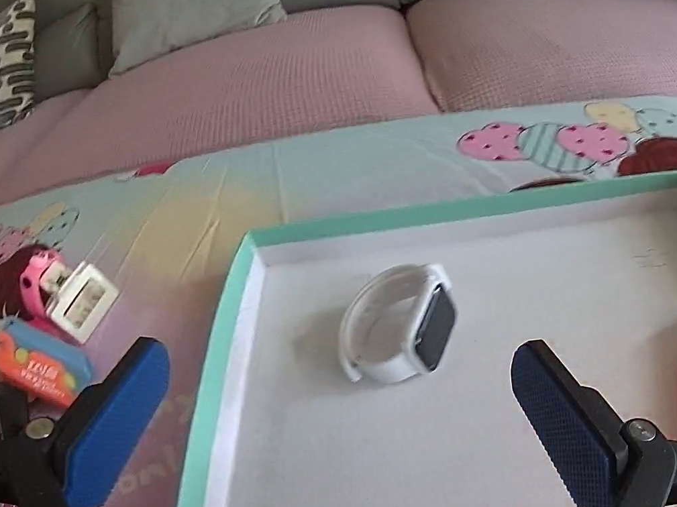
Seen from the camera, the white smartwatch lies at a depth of 16.9 centimetres.
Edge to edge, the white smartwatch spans 5.5 centimetres.
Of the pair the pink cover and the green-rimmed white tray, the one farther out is the pink cover.
